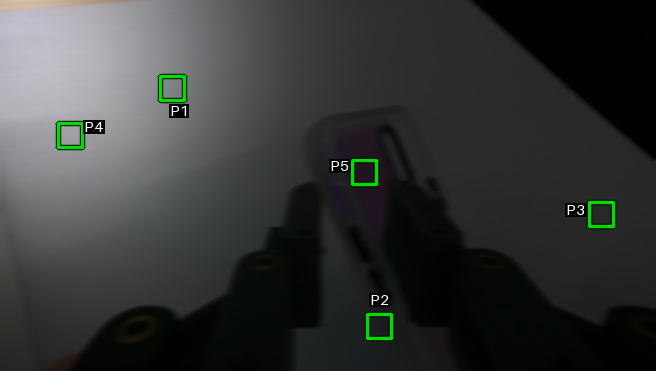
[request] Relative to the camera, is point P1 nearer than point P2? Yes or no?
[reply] No
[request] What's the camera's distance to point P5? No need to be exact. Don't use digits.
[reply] Twelve centimetres
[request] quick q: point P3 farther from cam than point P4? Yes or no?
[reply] Yes
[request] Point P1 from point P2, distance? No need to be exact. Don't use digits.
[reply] Twenty-three centimetres
